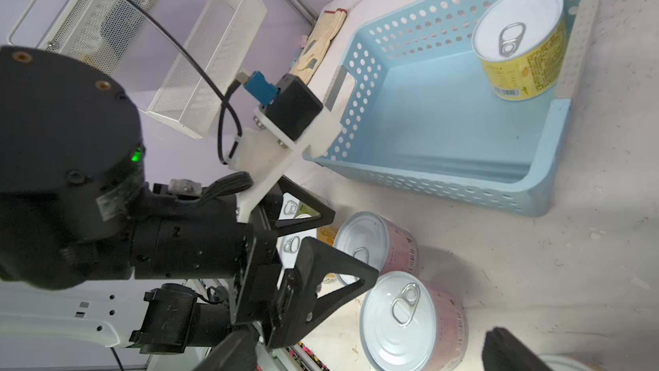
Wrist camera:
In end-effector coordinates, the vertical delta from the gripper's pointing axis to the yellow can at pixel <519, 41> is 3.7 inches up.
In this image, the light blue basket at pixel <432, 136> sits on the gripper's right.
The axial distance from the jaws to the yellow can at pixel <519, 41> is 8.1 inches.
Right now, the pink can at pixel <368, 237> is 7.0 inches from the gripper tips.
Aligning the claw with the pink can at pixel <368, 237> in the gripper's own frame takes 0.1 inches right and 2.9 inches down.
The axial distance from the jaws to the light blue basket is 10.7 inches.
